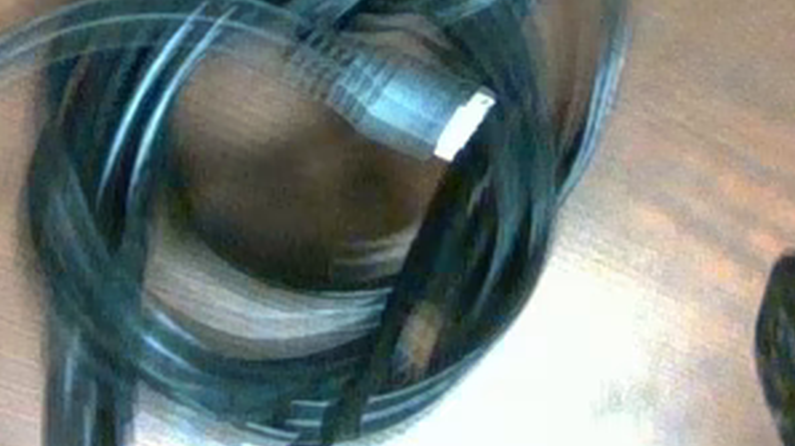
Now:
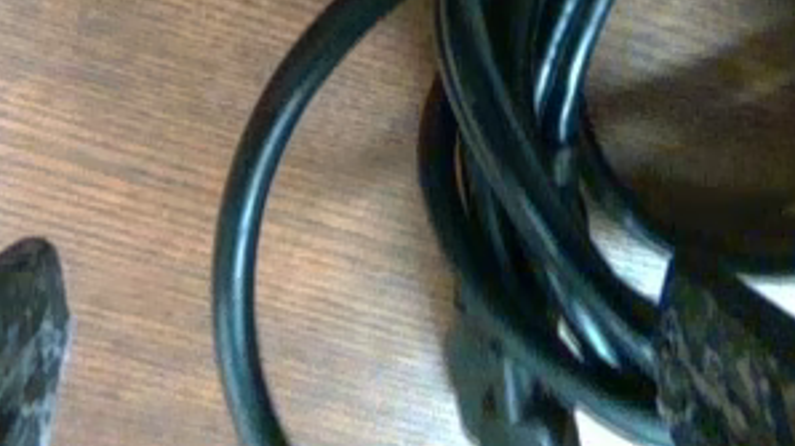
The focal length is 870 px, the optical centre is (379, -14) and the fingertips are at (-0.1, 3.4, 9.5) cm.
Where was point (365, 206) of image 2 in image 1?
out of view
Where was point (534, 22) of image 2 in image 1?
[120, 98]
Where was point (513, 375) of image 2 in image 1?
[71, 360]
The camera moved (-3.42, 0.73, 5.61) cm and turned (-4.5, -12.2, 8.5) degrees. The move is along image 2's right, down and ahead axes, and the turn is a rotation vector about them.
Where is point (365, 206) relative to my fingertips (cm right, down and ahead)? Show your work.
Same point in image 1: out of view, so can't triangulate
Depth ≈ 15.1 cm
Right of the camera = (x - centre x) * depth / focal length = (365 - 379) * 15.1 / 870 = -0.2 cm
Down from the camera = (y - centre y) * depth / focal length = (206 - (-14)) * 15.1 / 870 = 3.8 cm
Offset = (right, down, depth) - fingertips = (-0.2, 3.8, 15.1) - (-0.1, 3.4, 9.5) = (-0.1, 0.4, 5.6) cm
Is that point where the fingertips would close? no
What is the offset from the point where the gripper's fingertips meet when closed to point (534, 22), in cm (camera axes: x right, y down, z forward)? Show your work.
Same point in image 1: (120, 98)
Lens distortion: small
Corrected for the turn = (120, 98) rotated by (4.5, 12.2, -8.5) degrees = (326, 48)
Disparity in x = 326 - 534 = -208 px
Pixels from centre = 326 - 379 = -53 px
Depth = (focal length * move right - pixels from centre * move ahead) / disparity = (870 * (-3.42) - (-53) * 5.61) / (-208) = (-2975.4 - (-297.33)) / (-208) = -2678.07 / (-208) = 12.9 cm
Right of the camera = (x - centre x) * depth / focal length = (534 - 379) * 12.9 / 870 = 2.3 cm
Down from the camera = (y - centre y) * depth / focal length = (22 - (-14)) * 12.9 / 870 = 0.5 cm
Offset = (right, down, depth) - fingertips = (2.3, 0.5, 12.9) - (-0.1, 3.4, 9.5) = (2.4, -2.9, 3.4) cm
Is that point where the fingertips would close? no
